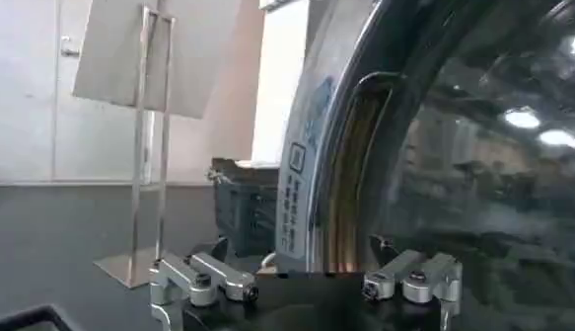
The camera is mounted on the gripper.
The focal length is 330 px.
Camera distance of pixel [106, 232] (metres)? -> 1.796 metres
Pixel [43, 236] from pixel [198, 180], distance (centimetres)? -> 170.5 centimetres
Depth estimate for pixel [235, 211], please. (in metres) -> 1.522 metres
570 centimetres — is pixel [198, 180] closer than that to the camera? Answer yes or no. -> Yes
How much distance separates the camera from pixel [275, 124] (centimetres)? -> 194.1 centimetres
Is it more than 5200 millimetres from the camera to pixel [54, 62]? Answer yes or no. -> No
